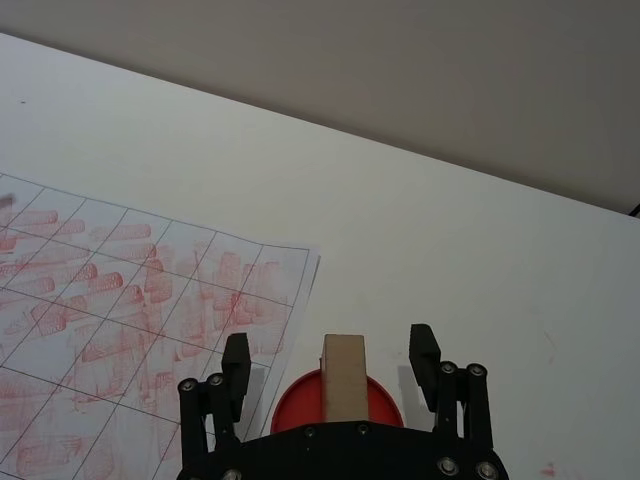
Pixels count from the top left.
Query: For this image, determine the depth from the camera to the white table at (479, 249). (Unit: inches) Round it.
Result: It's about 11in away.
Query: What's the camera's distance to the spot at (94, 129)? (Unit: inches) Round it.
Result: Roughly 13in from the viewpoint.
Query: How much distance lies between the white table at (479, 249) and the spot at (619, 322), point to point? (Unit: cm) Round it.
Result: ~9cm
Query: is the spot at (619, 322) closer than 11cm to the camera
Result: no
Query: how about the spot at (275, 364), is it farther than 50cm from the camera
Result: no
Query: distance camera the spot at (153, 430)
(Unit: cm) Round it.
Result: Around 19cm.
